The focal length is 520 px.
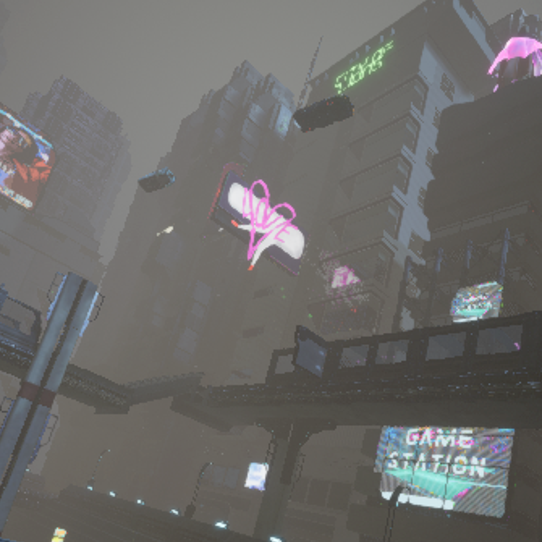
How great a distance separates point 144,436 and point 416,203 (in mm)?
48957

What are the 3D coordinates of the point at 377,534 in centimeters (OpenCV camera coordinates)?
(769, 1896, 3537)

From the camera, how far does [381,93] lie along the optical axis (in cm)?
7476

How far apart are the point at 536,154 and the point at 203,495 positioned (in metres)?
47.0

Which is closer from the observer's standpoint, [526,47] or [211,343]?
[526,47]

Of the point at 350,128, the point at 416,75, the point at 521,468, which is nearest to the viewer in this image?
the point at 521,468

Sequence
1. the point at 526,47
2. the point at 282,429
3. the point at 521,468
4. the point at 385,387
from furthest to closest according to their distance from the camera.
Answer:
the point at 526,47
the point at 282,429
the point at 521,468
the point at 385,387

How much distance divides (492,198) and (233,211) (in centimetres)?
2724

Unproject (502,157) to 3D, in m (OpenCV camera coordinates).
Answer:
(18.48, -8.61, 46.87)

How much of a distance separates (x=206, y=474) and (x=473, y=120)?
4625 centimetres

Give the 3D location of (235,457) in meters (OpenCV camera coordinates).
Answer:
(-4.15, 21.64, 57.22)

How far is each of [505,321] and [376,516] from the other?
60.7 ft

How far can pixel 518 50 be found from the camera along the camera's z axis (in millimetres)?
55130

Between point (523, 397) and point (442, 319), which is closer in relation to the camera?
point (523, 397)

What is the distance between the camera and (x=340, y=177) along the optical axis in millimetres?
71475

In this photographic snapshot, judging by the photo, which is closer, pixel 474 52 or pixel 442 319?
pixel 442 319

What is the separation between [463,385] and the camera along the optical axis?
26.3m

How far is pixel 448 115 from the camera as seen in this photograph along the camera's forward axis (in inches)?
2154

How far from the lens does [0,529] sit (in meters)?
27.3

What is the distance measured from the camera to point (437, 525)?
3298 cm

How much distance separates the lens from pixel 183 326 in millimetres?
76062

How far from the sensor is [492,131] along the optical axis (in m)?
49.3

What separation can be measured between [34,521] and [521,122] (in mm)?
61582
